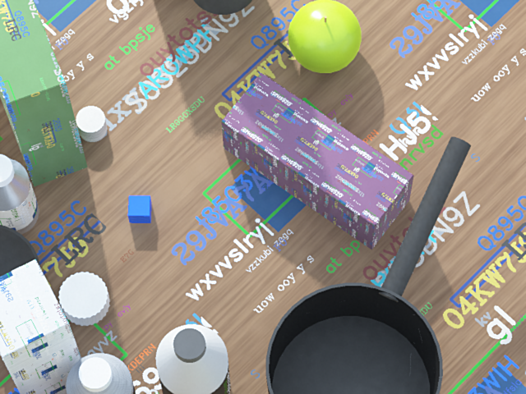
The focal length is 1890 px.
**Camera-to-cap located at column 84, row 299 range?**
About 191 cm.

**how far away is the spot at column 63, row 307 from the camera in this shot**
About 190 cm.

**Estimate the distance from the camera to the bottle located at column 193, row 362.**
About 175 cm.

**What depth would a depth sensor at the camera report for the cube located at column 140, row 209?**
About 194 cm.

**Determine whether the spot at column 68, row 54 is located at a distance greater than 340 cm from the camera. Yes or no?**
No.

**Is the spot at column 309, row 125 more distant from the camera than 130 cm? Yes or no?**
Yes.

